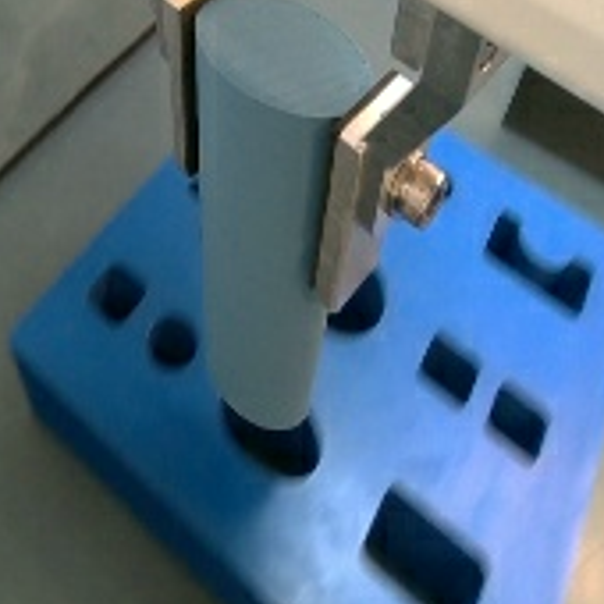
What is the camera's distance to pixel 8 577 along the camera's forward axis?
0.230 metres

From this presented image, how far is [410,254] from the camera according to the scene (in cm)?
29.0

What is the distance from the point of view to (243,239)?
138 millimetres

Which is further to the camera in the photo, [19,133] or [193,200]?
[19,133]

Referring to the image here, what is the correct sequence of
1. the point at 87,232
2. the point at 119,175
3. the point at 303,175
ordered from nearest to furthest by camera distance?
the point at 303,175
the point at 87,232
the point at 119,175

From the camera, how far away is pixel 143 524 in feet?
0.814

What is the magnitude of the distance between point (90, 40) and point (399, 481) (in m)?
0.304

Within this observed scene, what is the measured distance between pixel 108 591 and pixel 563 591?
0.185 m

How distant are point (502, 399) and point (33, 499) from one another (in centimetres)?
22.1

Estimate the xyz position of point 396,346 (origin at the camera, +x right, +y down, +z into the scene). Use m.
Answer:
(0.042, 0.015, 0.261)

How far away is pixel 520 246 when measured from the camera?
1.010ft

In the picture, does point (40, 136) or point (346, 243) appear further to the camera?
point (40, 136)

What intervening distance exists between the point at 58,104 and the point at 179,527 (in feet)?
0.807

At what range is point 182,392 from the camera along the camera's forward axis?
232 millimetres

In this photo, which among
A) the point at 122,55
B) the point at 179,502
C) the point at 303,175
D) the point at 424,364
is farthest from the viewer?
the point at 122,55

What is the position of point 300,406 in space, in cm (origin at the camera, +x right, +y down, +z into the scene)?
(-0.1, 2.6, 18.5)

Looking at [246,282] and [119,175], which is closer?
[246,282]

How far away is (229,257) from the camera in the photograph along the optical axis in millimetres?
144

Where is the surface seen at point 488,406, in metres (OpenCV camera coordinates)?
(0.081, 0.035, 0.255)

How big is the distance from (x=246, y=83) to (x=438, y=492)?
0.160m

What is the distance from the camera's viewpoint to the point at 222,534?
0.208 metres

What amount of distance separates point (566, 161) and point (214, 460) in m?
0.326

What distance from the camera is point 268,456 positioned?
0.273 metres
